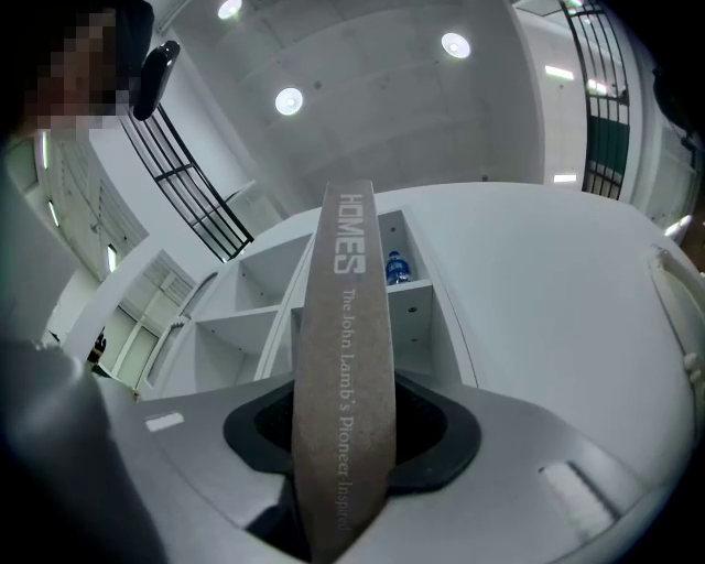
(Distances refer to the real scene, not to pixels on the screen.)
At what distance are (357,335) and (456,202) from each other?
1.168 metres

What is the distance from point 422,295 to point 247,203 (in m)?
4.260

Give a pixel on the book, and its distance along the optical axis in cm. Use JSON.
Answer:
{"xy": [344, 373], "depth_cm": 7.5}

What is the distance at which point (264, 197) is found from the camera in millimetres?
3226

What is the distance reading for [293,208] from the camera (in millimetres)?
3554

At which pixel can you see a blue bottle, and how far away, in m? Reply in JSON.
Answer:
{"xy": [398, 268], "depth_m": 0.432}

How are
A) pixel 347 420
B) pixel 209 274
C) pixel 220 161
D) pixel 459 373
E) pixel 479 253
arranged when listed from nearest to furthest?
pixel 347 420, pixel 459 373, pixel 479 253, pixel 209 274, pixel 220 161

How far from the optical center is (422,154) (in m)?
2.899

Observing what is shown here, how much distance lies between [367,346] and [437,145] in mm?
4376

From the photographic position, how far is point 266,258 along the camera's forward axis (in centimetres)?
63.9

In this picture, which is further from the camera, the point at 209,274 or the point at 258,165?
the point at 258,165

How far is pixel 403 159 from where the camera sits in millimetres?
2976

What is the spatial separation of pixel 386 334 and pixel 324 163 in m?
3.851

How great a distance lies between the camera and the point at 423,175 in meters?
3.195

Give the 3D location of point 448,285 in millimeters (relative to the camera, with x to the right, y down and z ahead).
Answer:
(147, 5, 236)

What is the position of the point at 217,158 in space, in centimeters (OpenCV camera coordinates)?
(-288.6, -265.8, 244.9)

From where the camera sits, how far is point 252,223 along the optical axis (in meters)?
3.297

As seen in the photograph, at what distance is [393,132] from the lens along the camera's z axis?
2.590 metres

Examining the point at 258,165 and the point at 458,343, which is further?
the point at 258,165
